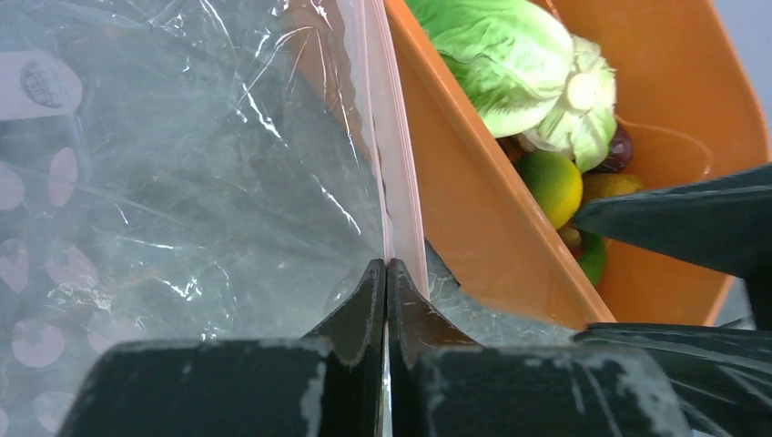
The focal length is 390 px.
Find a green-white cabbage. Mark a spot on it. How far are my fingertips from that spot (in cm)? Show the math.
Where the fingertips would meet: at (387, 269), depth ≈ 14.9 cm
Green-white cabbage: at (574, 131), depth ≈ 34.1 cm
Forward = object depth - fingertip depth = 34.1 - 14.9 = 19.2 cm
Right of the fingertips ≈ 16.1 cm
Down from the fingertips ≈ -9.5 cm
Distance = sqrt(forward^2 + right^2 + down^2) = sqrt(19.2^2 + 16.1^2 + (-9.5)^2) = 26.8 cm
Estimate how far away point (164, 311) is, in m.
0.265
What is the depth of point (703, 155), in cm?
36.5
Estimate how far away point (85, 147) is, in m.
0.254
